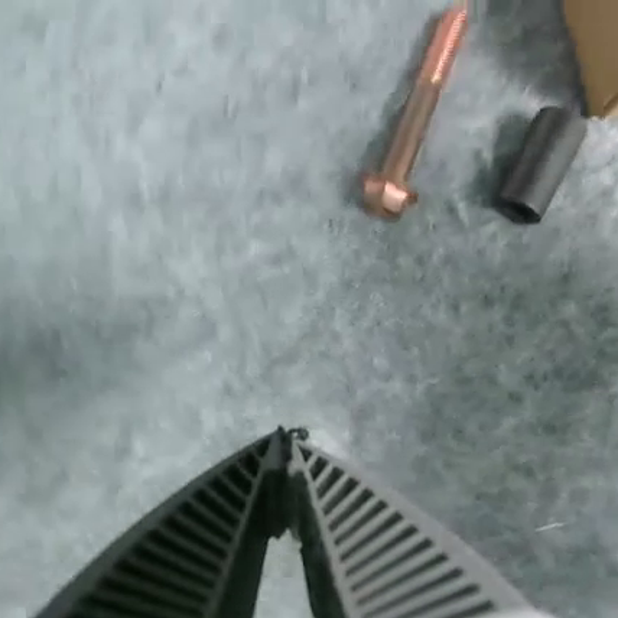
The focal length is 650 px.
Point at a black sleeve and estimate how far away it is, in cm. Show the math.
Pixel: (537, 163)
Edges: (520, 152), (564, 174)
Size in pixels = √((564 - 520)² + (174 - 152)²) = 49 px
Physical size ≈ 1.5 cm
Distance from the camera = focal length · physical size / size in pixels = 650 · 1.5 / 49 = 19.9 cm
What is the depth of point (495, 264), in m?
0.217
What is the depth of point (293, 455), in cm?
12.2
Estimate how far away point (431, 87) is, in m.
0.214
